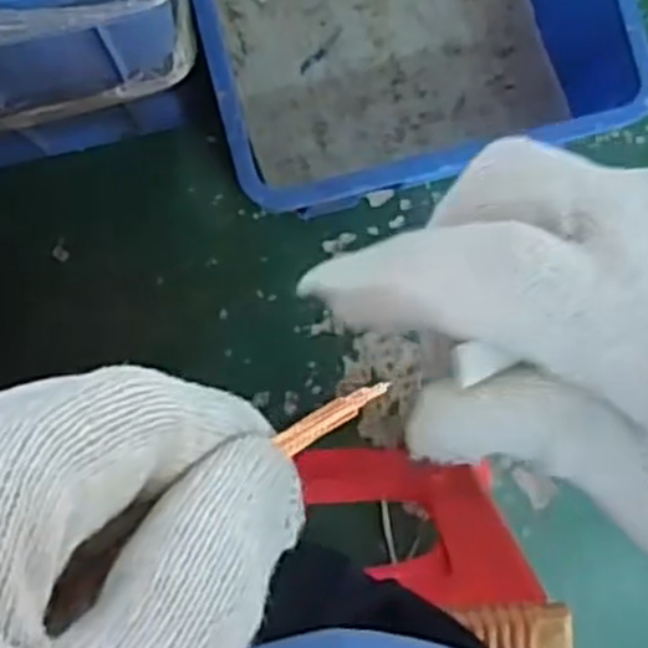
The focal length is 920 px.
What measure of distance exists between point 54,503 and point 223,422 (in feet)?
0.135

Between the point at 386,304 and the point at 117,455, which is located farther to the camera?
the point at 386,304

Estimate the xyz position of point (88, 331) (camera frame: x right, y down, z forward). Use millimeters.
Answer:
(-281, 6, 1113)

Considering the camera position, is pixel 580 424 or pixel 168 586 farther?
pixel 580 424

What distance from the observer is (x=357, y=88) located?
1105 millimetres

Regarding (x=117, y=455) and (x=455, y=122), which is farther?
(x=455, y=122)

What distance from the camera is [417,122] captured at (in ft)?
3.617

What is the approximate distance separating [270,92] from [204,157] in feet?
0.375

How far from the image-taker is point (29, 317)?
3.621ft

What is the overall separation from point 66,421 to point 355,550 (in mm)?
960

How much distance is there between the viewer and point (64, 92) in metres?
0.800

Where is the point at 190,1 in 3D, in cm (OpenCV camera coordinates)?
(-12.6, -30.4, 83.8)

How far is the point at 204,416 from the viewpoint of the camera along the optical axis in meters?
0.183

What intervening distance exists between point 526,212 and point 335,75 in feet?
3.085

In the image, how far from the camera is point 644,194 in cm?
20.3

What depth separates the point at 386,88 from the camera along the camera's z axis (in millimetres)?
1108

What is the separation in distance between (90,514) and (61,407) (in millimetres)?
19

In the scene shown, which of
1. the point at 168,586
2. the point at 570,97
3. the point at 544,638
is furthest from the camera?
the point at 570,97

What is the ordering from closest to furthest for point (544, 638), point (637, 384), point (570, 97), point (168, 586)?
point (168, 586)
point (637, 384)
point (544, 638)
point (570, 97)

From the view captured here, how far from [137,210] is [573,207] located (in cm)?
93.9

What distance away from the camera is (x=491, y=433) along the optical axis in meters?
0.210

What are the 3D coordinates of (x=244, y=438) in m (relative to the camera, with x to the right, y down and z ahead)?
(-0.016, 0.022, 0.189)

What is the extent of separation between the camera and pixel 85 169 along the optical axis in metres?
1.073
